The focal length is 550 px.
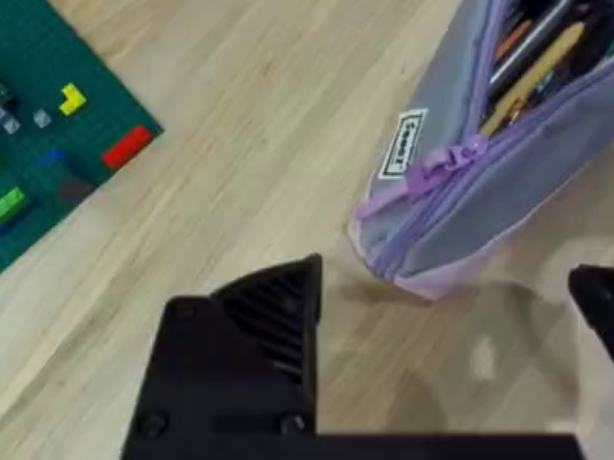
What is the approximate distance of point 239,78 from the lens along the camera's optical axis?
36.7 cm

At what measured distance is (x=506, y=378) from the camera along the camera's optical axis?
31.5cm

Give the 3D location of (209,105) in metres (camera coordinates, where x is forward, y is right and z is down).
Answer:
(0.365, -0.063, -0.081)

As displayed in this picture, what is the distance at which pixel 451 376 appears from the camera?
31.8 cm

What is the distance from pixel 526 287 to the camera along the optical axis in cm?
32.4

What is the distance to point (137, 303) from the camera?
34.2 cm

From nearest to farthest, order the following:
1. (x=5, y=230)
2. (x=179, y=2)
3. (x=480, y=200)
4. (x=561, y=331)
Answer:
(x=480, y=200) → (x=561, y=331) → (x=5, y=230) → (x=179, y=2)

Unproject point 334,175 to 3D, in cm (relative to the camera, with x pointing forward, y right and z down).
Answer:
(34.8, 1.7, -3.4)

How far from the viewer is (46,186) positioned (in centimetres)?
35.8

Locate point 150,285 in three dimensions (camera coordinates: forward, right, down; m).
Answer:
(0.343, -0.096, 0.034)

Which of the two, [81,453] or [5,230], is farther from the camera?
[5,230]

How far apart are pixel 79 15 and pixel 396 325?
0.972 feet

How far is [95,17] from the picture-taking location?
0.385 meters

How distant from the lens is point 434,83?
0.924ft

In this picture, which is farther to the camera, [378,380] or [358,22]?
[358,22]

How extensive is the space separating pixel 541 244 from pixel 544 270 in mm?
16

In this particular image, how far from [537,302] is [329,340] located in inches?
4.89

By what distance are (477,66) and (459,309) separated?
0.142 meters

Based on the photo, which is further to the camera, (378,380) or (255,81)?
(255,81)

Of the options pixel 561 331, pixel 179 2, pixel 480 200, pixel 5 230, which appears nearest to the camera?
pixel 480 200

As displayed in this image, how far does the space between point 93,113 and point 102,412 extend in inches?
7.39

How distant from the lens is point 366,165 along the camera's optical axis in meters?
0.348

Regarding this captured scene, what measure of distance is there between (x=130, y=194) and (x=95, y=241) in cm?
3.7
